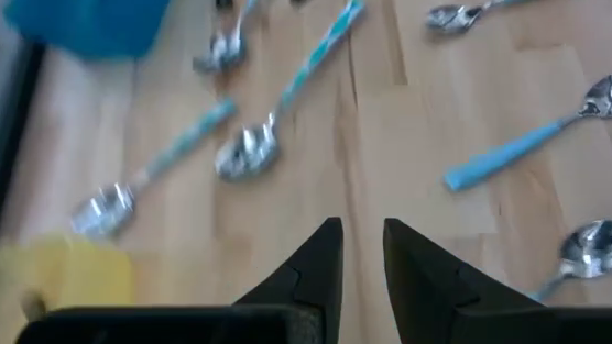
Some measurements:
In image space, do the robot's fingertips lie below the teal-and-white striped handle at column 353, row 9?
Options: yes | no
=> yes
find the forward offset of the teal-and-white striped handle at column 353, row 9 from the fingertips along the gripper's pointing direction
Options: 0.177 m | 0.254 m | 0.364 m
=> 0.254 m
